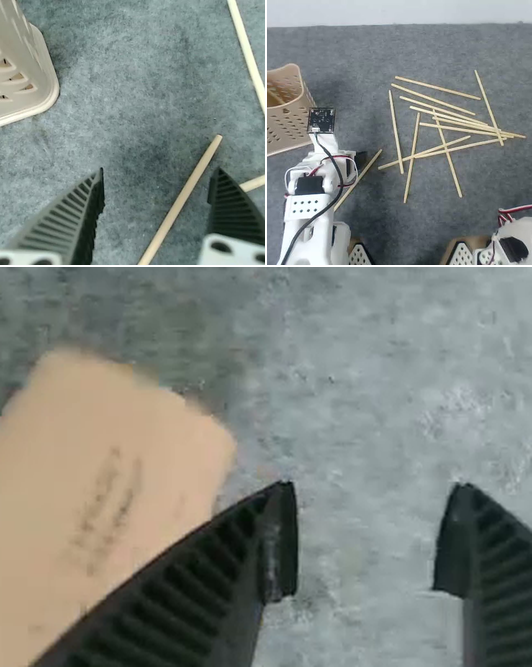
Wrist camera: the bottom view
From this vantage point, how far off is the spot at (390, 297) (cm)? Its depth is about 23.9 cm.
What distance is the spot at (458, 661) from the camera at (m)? The camera is 0.279 m from the spot at (458, 661).
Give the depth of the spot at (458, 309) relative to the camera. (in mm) 248 mm, roughly.
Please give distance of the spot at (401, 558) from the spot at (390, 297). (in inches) Roughly 3.6 in in a straight line.
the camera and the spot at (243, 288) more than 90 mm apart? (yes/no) yes
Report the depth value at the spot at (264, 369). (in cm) Somewhere near 23.1 cm.
